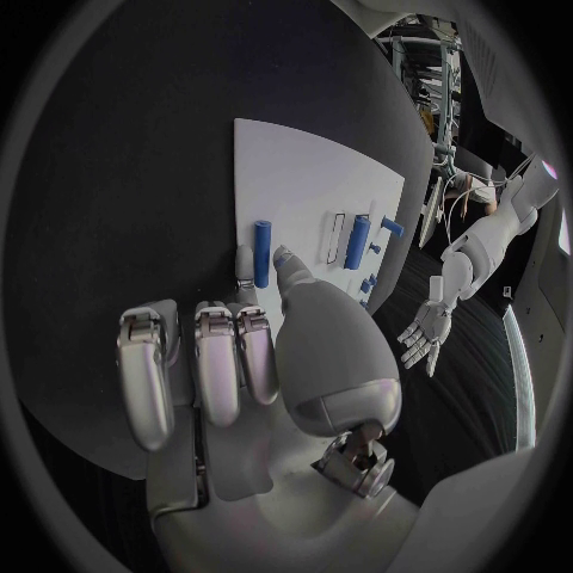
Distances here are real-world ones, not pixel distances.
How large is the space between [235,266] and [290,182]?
0.080 meters

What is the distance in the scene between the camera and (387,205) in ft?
0.893

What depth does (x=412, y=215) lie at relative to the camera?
0.446m

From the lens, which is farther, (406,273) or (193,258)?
(406,273)

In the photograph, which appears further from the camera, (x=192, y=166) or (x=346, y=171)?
(x=346, y=171)

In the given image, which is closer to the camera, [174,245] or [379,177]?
[174,245]

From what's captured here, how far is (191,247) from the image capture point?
113 millimetres

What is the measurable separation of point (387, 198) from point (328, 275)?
0.187 meters

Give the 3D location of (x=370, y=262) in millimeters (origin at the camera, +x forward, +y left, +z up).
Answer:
(321, -195, 43)

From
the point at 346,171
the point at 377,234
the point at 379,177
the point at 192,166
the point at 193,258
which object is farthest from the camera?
the point at 377,234

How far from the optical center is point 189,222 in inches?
4.11

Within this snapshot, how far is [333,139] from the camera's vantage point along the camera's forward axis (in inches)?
5.64

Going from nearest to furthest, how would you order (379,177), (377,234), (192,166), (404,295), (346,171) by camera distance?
(192,166) < (346,171) < (379,177) < (377,234) < (404,295)

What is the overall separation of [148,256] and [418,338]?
1.766 ft

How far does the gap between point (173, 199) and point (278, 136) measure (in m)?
0.091

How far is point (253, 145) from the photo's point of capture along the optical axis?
4.07 inches

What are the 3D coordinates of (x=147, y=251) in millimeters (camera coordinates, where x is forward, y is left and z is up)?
(92, 99, 21)

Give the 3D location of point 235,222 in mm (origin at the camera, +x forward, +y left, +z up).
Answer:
(125, 38, 42)

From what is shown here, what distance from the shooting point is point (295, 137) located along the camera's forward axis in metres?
0.120

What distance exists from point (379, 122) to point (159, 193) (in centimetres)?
29.1

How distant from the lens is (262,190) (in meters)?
0.125

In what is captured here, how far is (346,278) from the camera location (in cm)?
28.3

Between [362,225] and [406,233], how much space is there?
461mm
